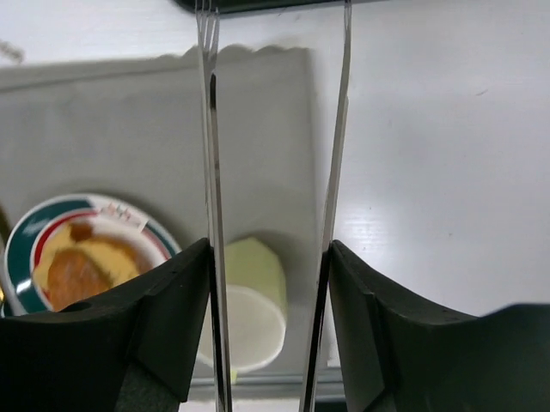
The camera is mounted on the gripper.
- Please estimate how far pixel 492,238 lies from pixel 369,132. (Unit: inches)
- 7.1 in
- Determine whether pixel 269,57 is positioned farther from the camera than pixel 498,141. (Y/N)
- N
- I'd like the distance from the camera to pixel 518,180. (Unit: inches)
- 13.4 in
- distance camera pixel 369,132
(Unit: inches)
- 12.9 in
- please estimate depth for pixel 492,238
(Unit: inches)
- 14.2 in
- Guess how far pixel 311,127 is from the lens. (Unit: inches)
- 12.9 in
